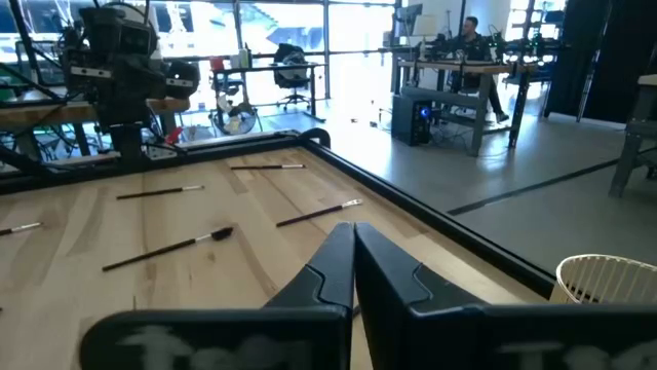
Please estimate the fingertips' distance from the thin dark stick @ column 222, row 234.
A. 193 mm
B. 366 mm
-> B. 366 mm
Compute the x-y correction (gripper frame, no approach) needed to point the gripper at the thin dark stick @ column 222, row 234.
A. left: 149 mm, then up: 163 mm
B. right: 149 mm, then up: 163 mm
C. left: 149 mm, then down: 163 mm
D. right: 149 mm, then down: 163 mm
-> C. left: 149 mm, then down: 163 mm
